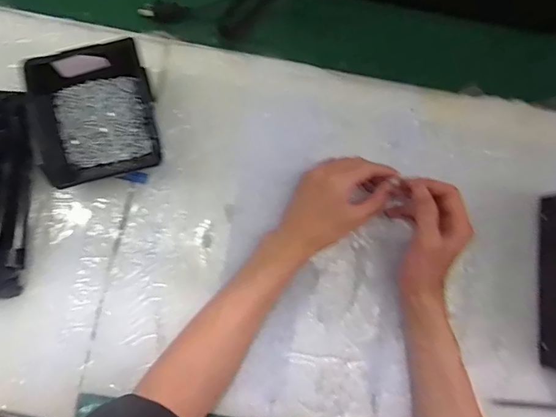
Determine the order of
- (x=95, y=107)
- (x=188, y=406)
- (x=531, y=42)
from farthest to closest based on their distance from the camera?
(x=531, y=42)
(x=95, y=107)
(x=188, y=406)

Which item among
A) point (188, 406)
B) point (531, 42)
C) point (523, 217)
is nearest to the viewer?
point (188, 406)

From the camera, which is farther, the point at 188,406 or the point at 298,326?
the point at 298,326

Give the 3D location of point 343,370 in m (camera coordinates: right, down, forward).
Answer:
(0.066, 0.166, 0.488)

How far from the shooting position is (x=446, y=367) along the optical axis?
455mm

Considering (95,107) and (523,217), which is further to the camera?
(523,217)

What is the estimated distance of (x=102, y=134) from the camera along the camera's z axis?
0.48 m

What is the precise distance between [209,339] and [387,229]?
226mm

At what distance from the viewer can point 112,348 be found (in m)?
0.46

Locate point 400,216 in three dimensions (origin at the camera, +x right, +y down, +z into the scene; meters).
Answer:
(0.133, 0.008, 0.520)

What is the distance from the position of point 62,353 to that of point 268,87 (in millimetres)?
361

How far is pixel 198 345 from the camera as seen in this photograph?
1.448 ft

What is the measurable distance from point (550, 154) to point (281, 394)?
0.39 m

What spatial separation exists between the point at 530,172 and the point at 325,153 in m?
0.23

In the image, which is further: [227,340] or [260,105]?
[260,105]

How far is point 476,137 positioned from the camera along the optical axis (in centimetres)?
55.2

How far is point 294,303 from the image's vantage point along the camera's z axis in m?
0.49

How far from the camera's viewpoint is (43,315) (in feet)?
1.49

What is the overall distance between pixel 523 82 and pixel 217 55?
24.92 inches

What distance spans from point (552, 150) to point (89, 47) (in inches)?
20.26

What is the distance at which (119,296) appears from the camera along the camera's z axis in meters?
0.47

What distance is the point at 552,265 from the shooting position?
1.670 ft

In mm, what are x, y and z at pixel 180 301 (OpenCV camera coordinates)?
(-103, 97, 475)
